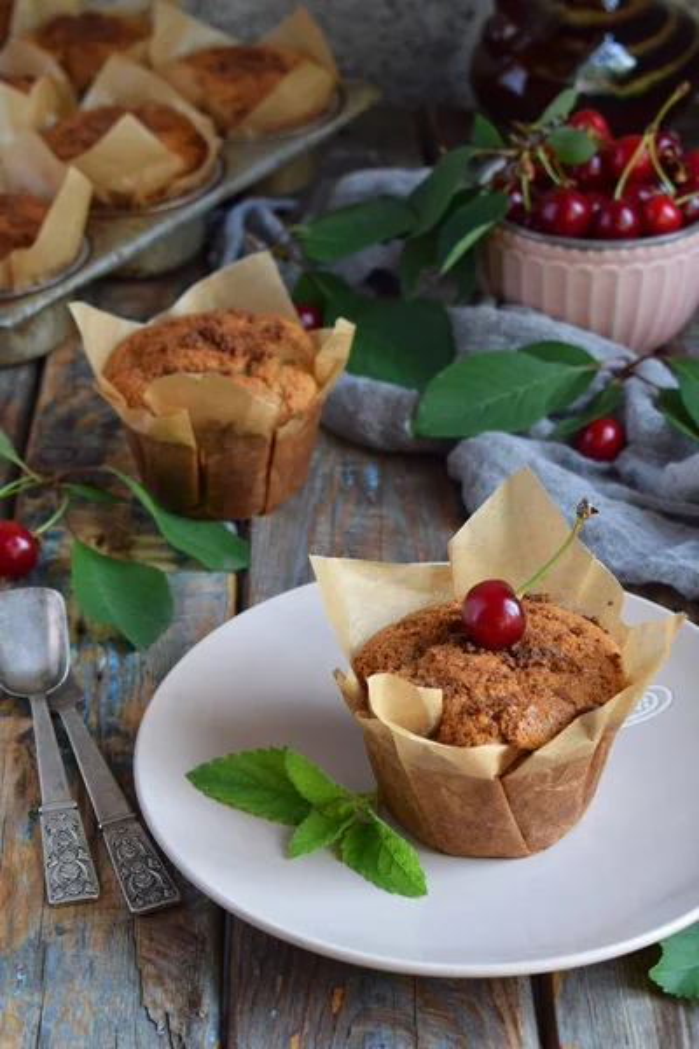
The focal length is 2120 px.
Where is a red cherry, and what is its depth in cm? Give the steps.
Pixel: (493, 616)
Endpoints: (483, 583), (504, 647)
Apparent span = √((504 - 483)² + (647 - 583)²) = 67 px
True span ≈ 2.0 cm
Distance from the camera = focal length · true span / apparent span = 2120 · 2.0 / 67 = 63.3 cm
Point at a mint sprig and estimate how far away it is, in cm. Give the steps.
Pixel: (315, 813)
Endpoints: (214, 759), (423, 875)
Apparent span = √((423 - 214)² + (875 - 759)²) = 239 px
True span ≈ 7.0 cm
Distance from the camera = focal length · true span / apparent span = 2120 · 7.0 / 239 = 62.1 cm
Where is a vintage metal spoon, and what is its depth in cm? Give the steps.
Pixel: (116, 813)
Endpoints: (60, 687), (158, 908)
Apparent span = √((158 - 60)² + (908 - 687)²) = 242 px
True span ≈ 7.2 cm
Distance from the camera = focal length · true span / apparent span = 2120 · 7.2 / 242 = 63.1 cm
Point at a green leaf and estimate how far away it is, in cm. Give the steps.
Pixel: (497, 394)
Endpoints: (416, 413), (593, 373)
Apparent span = √((593 - 416)² + (413 - 373)²) = 181 px
True span ≈ 7.0 cm
Distance from the camera = focal length · true span / apparent span = 2120 · 7.0 / 181 = 82.0 cm
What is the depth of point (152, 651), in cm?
73.6
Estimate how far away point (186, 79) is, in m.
1.08
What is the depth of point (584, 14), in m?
1.00
